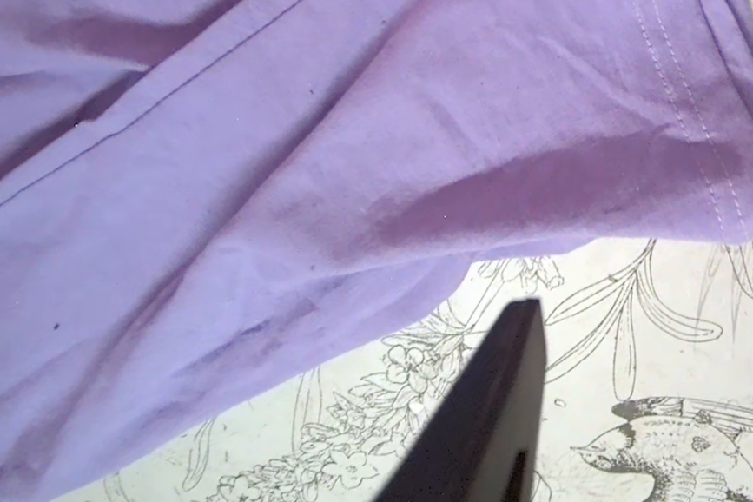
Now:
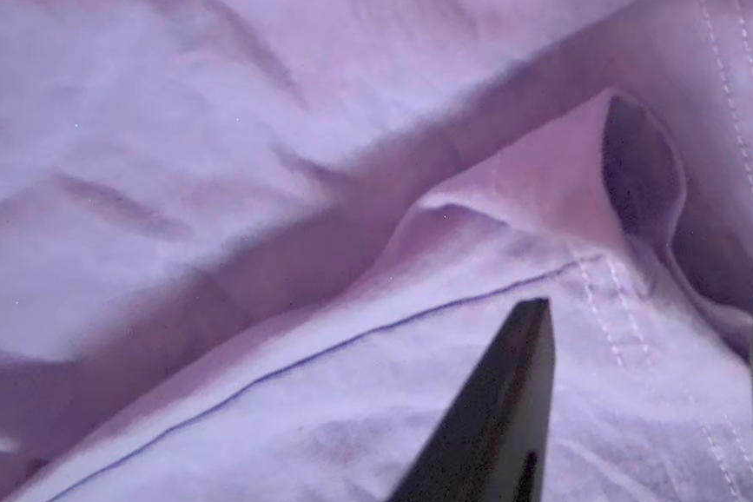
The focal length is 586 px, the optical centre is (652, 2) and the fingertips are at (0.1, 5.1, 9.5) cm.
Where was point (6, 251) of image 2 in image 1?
out of view
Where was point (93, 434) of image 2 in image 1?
[197, 40]
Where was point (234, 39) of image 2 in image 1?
out of view
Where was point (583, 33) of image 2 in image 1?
out of view
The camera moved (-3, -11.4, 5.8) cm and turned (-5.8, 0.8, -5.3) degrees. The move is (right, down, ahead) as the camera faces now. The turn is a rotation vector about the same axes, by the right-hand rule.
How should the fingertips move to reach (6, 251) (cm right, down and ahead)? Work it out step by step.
In image 1: out of view, so can't triangulate
Depth: about 13.0 cm
Right of the camera: about -14.4 cm
Down from the camera: about 5.2 cm
Offset = (right, down, depth) - fingertips = (-14.4, 5.2, 13.0) - (0.1, 5.1, 9.5) = (-14.5, 0.1, 3.5) cm
Between the fingers? no
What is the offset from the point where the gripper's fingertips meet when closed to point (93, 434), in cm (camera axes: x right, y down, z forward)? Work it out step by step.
In image 1: (197, 40)
Lens distortion: small
With the camera's turn undone = (197, 40) rotated by (5.8, -0.8, 5.3) degrees = (184, -62)
Disparity in y = -62 - 434 = -496 px
Pixels from centre = -62 - 2 = -64 px
Depth = (focal length * move down - pixels from centre * move ahead) / disparity = (586 * (-11.4) - (-64) * 5.8) / (-496) = (-6680.4 - (-371.2)) / (-496) = -6309.2 / (-496) = 12.7 cm
Right of the camera: about -12.1 cm
Down from the camera: about 8.8 cm
Offset = (right, down, depth) - fingertips = (-12.1, 8.8, 12.7) - (0.1, 5.1, 9.5) = (-12.2, 3.7, 3.2) cm
Between the fingers? no
